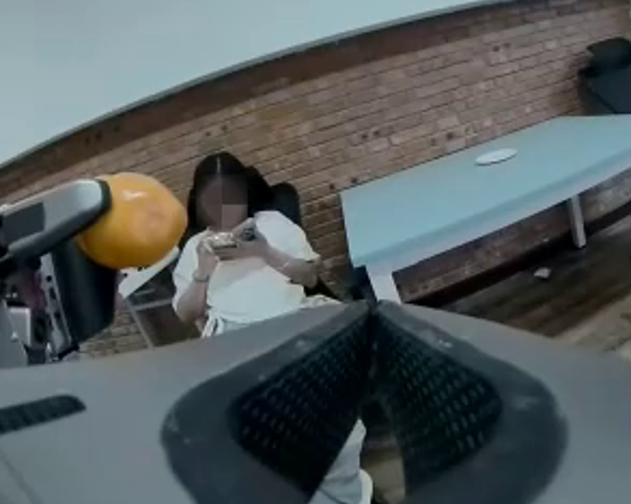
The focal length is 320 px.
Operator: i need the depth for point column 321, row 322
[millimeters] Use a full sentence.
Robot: The z-distance from the camera to point column 321, row 322 is 108 millimeters.
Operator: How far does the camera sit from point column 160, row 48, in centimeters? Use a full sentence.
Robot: Point column 160, row 48 has a depth from the camera of 118.0 centimeters.
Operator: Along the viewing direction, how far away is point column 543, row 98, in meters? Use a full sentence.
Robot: The z-distance from the camera to point column 543, row 98 is 1.278 meters.
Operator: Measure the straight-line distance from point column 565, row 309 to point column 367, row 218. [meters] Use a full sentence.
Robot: Point column 565, row 309 and point column 367, row 218 sit about 1.029 meters from each other.
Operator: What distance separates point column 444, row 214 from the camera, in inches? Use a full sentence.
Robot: Seen from the camera, point column 444, row 214 lies at a depth of 30.4 inches.
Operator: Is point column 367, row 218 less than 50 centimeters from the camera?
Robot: no
